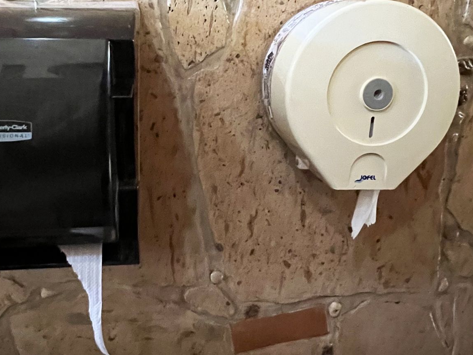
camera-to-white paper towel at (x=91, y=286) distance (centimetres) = 74.4
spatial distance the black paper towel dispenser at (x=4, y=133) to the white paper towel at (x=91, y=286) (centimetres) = 23.7
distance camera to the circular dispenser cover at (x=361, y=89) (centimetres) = 75.9
